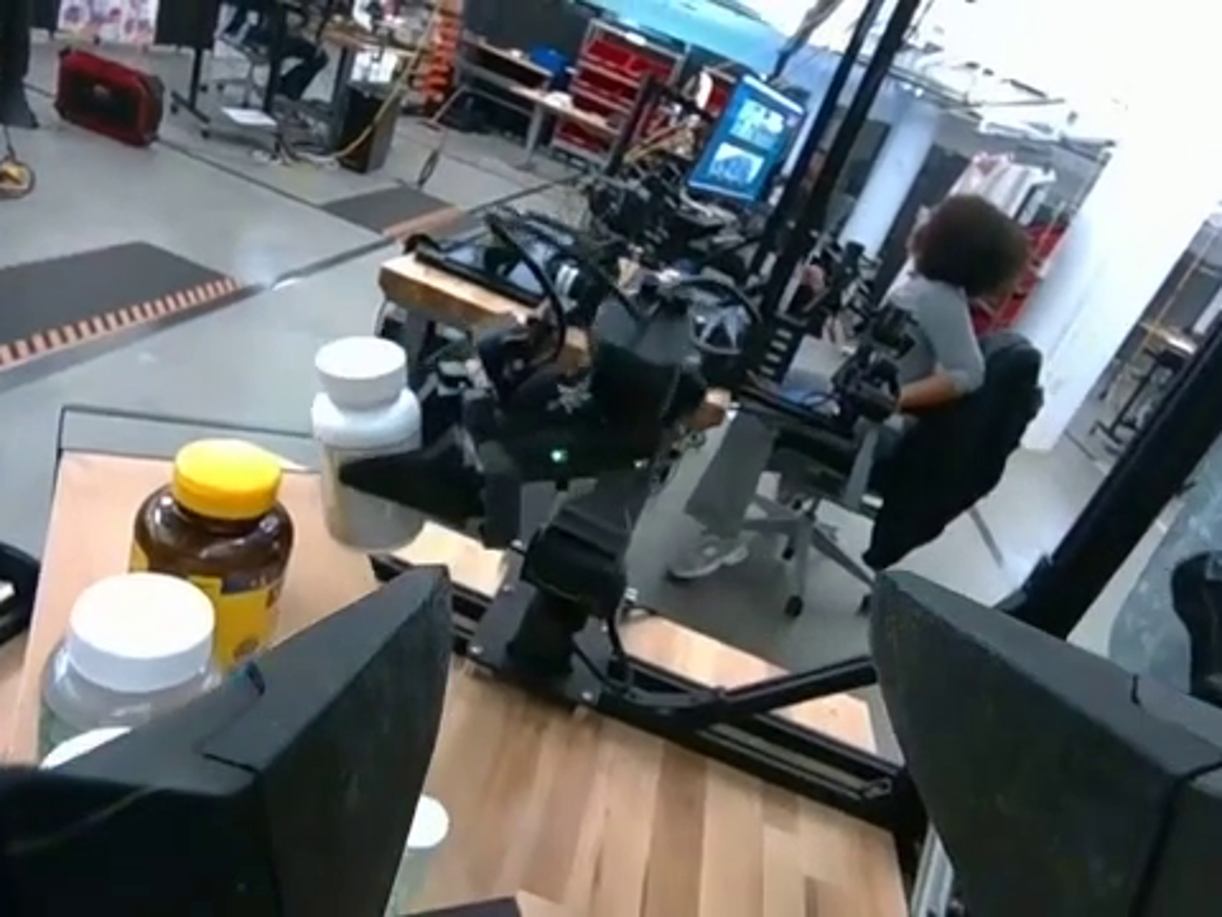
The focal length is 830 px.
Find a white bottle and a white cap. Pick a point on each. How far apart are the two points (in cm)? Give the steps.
White bottle: at (362, 411), depth ≈ 49.0 cm
White cap: at (143, 615), depth ≈ 31.6 cm
Offset in the image plane ≈ 9.6 cm
Depth offset = 49.0 - 31.6 = 17.4 cm
Total distance = √(offset in the image plane² + depth offset²) = √(9.6² + 17.4²) = 19.9 cm
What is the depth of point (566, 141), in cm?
548.0
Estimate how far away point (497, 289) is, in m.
1.771
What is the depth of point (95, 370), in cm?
253.3
